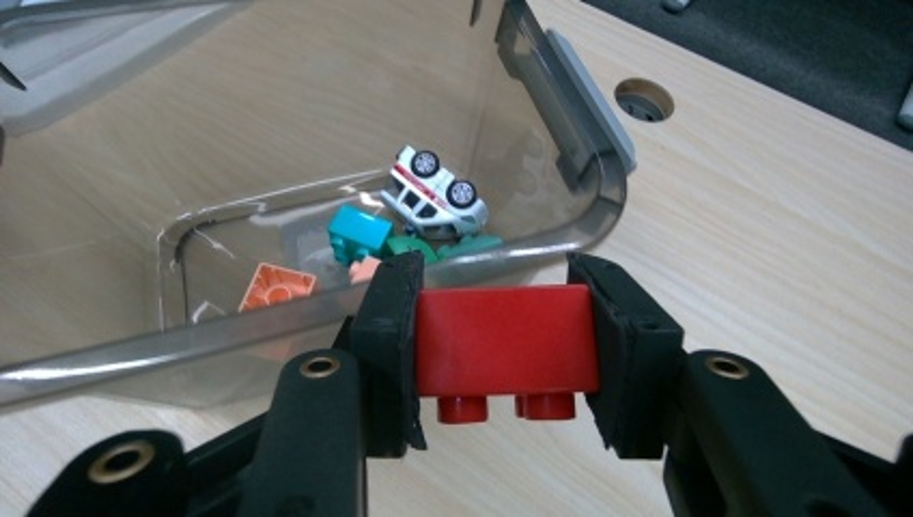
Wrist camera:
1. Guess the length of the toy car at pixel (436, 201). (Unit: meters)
Approximately 0.060 meters.
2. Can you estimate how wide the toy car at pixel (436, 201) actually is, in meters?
Approximately 0.042 meters.
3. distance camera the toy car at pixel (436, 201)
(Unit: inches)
Approximately 10.5 inches.
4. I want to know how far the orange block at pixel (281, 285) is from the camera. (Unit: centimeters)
Approximately 25.2 centimeters.
